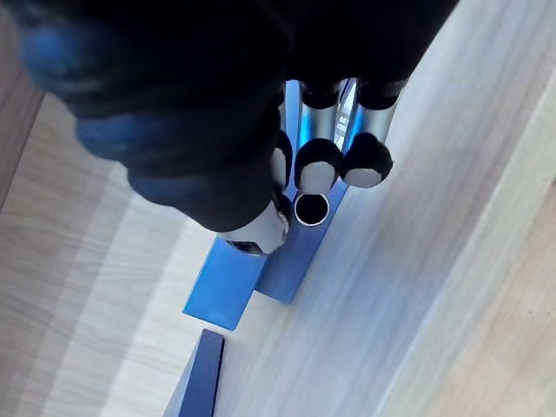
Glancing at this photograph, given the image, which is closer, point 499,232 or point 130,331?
point 499,232

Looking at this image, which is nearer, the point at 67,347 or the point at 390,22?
the point at 390,22

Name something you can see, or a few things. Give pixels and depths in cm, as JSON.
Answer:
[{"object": "blue folder", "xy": [227, 280], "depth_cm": 23.1}]

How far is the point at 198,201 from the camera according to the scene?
2.86 inches

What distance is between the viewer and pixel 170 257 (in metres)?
0.43

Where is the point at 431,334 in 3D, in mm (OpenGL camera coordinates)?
(62, -44, -100)

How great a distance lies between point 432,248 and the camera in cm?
11.4

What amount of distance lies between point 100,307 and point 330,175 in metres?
0.46

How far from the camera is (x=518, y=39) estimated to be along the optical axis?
0.12 meters

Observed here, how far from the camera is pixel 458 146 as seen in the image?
0.13 m

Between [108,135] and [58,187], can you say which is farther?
[58,187]

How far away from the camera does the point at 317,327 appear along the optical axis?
0.18 m

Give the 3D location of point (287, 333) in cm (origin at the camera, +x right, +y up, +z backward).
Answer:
(1.4, -9.6, -22.0)

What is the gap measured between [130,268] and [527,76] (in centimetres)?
48.1

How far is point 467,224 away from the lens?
0.10 metres

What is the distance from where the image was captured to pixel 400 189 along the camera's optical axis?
0.521 feet

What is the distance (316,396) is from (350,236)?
0.10 metres

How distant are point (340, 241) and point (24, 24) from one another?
0.640ft
